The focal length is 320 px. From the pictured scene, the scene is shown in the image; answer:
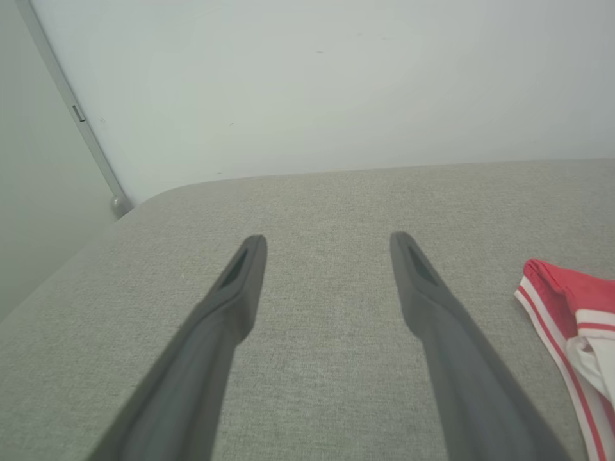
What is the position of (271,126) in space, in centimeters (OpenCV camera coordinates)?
(-7.4, -22.4, 67.6)

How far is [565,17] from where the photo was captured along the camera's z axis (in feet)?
1.468

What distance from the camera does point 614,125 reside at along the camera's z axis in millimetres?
515

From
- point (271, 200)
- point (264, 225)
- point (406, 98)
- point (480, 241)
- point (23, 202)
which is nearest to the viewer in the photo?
point (480, 241)

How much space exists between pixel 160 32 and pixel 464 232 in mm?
669

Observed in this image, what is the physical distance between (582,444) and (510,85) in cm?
58.5

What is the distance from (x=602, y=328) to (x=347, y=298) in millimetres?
164

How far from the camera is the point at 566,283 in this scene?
183 millimetres

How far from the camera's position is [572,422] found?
15.6 centimetres

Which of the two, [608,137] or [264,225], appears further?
[608,137]

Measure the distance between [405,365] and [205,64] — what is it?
0.660 meters

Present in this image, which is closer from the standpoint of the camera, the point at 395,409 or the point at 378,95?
the point at 395,409

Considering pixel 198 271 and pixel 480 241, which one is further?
pixel 198 271

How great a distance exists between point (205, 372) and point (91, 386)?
228 millimetres

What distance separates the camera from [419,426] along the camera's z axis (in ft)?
0.568

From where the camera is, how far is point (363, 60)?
560 mm

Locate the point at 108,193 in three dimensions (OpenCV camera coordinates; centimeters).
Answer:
(-49.6, -9.6, 83.6)

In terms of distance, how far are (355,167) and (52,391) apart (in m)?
0.587

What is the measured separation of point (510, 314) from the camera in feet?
0.694

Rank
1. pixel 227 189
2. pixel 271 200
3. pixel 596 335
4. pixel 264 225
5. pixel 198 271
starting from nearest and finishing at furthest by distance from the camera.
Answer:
pixel 596 335 < pixel 198 271 < pixel 264 225 < pixel 271 200 < pixel 227 189

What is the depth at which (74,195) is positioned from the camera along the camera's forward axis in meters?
0.750

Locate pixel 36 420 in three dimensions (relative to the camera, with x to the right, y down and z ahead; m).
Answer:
(-0.184, 0.130, 0.227)

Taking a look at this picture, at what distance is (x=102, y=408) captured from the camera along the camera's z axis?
0.223 m
